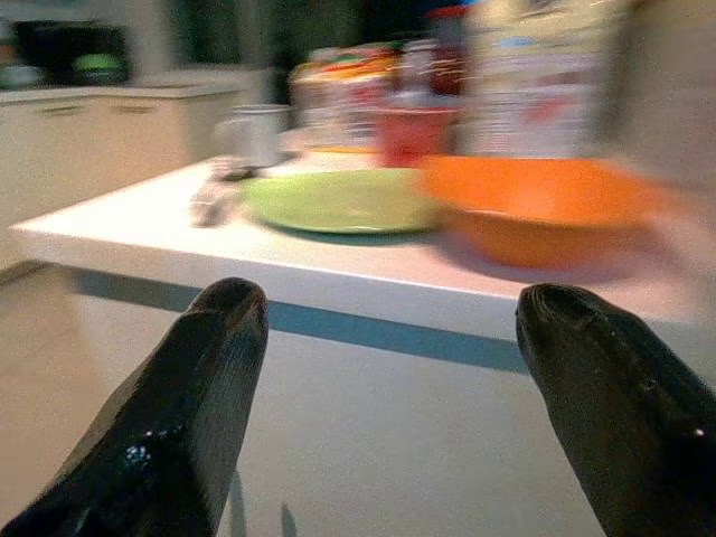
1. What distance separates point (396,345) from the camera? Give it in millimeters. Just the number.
327
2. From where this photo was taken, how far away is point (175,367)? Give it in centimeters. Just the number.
6.5
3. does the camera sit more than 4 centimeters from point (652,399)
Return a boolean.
True
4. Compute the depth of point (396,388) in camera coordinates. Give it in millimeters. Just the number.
345
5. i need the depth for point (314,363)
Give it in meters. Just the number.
0.362
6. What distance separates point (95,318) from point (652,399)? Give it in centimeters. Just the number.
47.7
